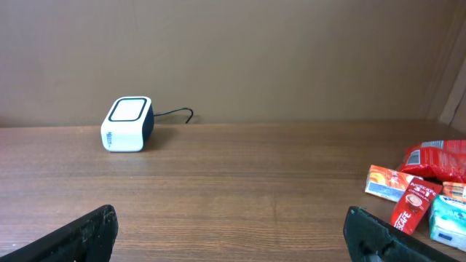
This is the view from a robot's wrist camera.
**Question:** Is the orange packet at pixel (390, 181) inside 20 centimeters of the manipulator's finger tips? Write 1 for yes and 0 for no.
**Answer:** 0

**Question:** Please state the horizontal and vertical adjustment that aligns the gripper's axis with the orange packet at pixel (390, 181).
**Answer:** right by 24.4 centimeters; down by 15.0 centimeters

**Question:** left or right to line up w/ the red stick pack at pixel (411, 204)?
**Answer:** right

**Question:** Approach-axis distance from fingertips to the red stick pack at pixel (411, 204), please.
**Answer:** 17.6 centimeters

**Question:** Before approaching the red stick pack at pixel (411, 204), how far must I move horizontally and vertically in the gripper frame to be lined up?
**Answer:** right by 24.3 centimeters; down by 15.0 centimeters

